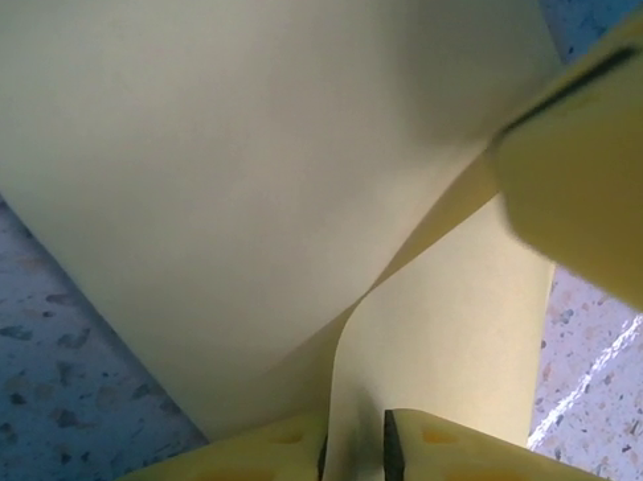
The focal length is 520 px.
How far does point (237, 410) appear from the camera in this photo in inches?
3.42

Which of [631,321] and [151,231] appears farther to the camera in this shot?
[631,321]

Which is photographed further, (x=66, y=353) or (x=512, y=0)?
(x=512, y=0)

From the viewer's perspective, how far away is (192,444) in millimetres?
85

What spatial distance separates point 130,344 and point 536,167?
0.209 ft

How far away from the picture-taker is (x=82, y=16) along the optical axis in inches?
2.92

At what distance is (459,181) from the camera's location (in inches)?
3.81

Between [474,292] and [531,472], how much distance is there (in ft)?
0.130

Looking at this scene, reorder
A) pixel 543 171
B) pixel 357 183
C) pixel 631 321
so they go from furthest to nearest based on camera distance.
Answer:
pixel 631 321
pixel 357 183
pixel 543 171

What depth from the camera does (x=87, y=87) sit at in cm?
7.5

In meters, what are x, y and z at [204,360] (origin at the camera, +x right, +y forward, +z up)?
(-0.019, 0.084, -0.019)

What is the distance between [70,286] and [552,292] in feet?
0.300

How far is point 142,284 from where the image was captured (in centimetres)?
8.0

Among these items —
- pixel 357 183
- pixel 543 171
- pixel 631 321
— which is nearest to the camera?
pixel 543 171

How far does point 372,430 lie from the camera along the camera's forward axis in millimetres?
93

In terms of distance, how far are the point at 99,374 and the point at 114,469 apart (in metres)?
0.016

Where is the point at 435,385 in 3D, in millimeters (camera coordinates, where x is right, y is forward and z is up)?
(22, 98, -28)

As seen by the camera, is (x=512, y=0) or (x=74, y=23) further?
(x=512, y=0)

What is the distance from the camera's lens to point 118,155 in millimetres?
77

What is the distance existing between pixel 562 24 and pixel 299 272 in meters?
0.074

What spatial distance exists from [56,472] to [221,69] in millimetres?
66

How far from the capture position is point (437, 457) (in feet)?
0.225

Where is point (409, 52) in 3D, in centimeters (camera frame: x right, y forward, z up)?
(1.6, 9.1, 3.4)
